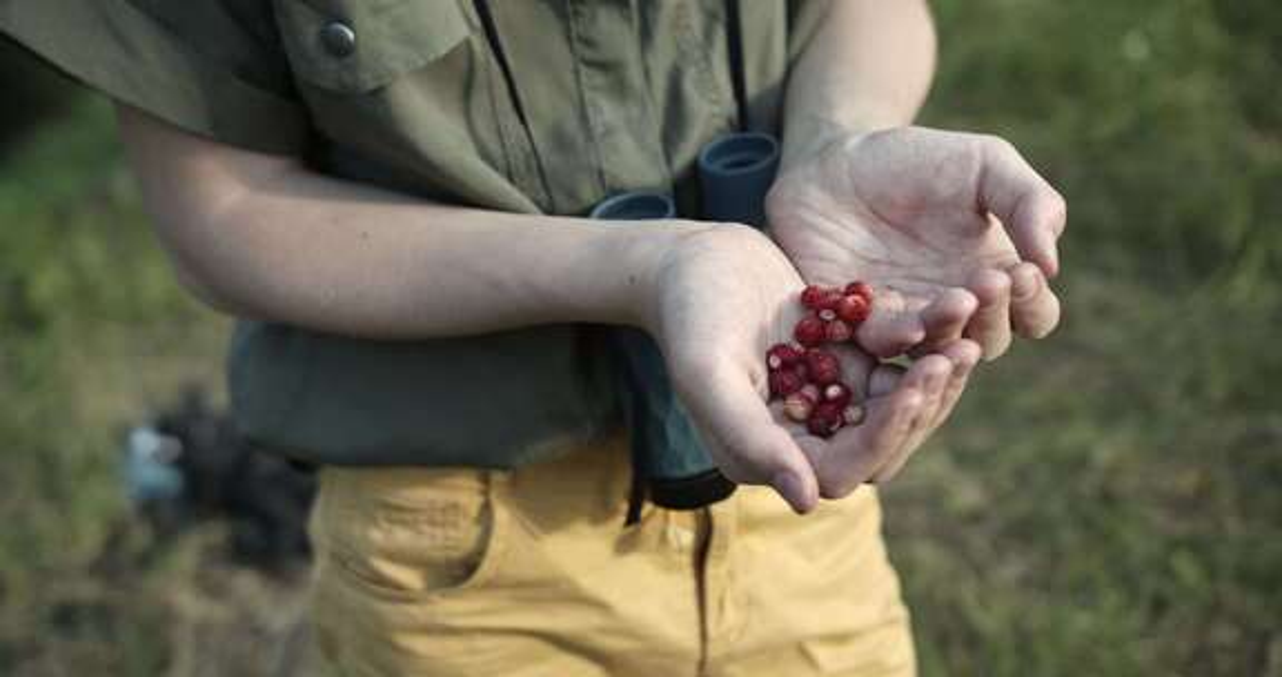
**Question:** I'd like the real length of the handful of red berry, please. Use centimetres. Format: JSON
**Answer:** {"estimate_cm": 6.0}

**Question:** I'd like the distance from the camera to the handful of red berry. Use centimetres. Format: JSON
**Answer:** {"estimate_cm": 92.0}

